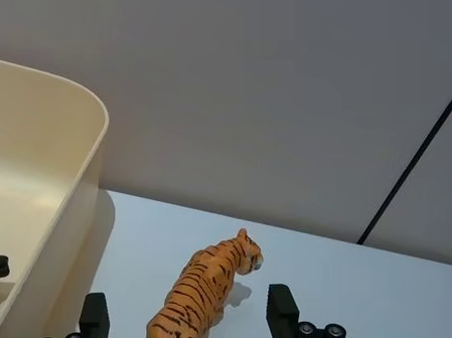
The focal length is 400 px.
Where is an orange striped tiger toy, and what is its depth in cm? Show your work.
Position in the image: (193, 305)
Opposite edges: (168, 294), (211, 323)
Apparent span = √((211 − 168)² + (323 − 294)²) = 52 px
Actual span ≈ 2.4 cm
Distance = focal length × actual span ÷ apparent span = 400 × 2.4 ÷ 52 = 18.5 cm
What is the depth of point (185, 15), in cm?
21.4
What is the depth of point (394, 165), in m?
0.26
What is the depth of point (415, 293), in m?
0.27
